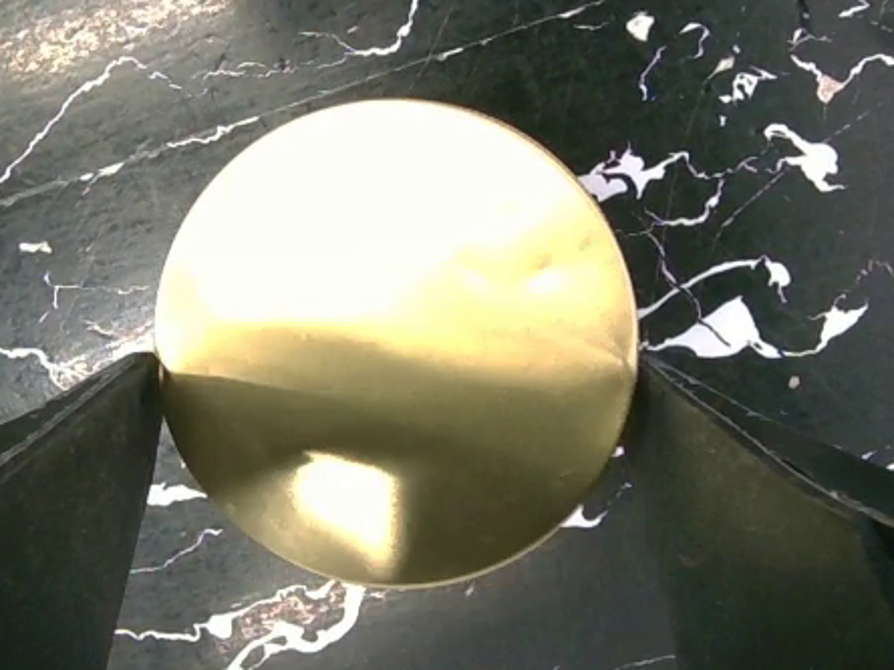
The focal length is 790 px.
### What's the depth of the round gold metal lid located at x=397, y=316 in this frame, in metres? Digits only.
0.13

